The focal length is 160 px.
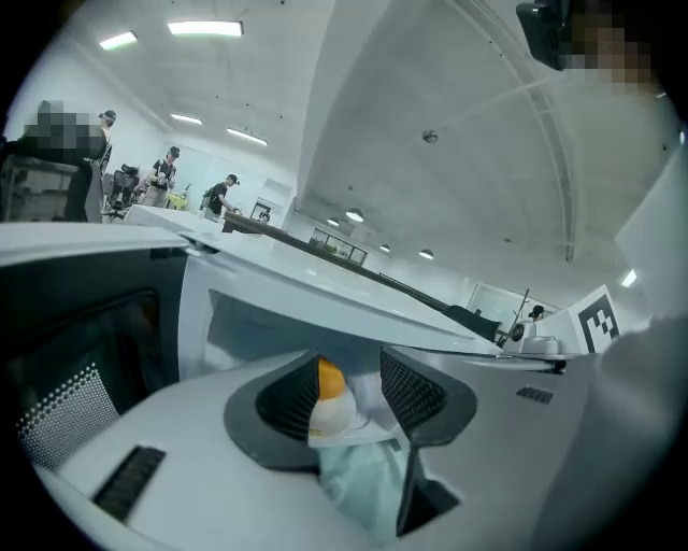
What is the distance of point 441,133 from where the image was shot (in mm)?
1500

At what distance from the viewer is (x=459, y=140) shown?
1445 millimetres

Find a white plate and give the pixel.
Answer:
(360, 437)

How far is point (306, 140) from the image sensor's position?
4.884 ft

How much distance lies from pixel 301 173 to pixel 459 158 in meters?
2.434

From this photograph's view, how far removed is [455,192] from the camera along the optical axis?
2306mm

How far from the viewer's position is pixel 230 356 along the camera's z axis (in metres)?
0.216

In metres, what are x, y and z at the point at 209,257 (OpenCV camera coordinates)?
(-0.093, -0.009, 0.092)

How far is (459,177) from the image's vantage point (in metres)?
1.982

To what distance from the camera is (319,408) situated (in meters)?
0.198

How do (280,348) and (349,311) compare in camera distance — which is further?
(280,348)

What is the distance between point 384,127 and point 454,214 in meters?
2.133

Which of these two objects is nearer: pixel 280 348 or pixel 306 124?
pixel 280 348

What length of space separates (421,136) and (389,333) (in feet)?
8.522

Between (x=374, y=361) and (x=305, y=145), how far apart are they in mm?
2153

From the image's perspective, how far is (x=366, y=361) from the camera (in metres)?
0.337

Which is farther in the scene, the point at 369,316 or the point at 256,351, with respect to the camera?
the point at 256,351

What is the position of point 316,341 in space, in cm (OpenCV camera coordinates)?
(-6.8, 17.4, 37.6)
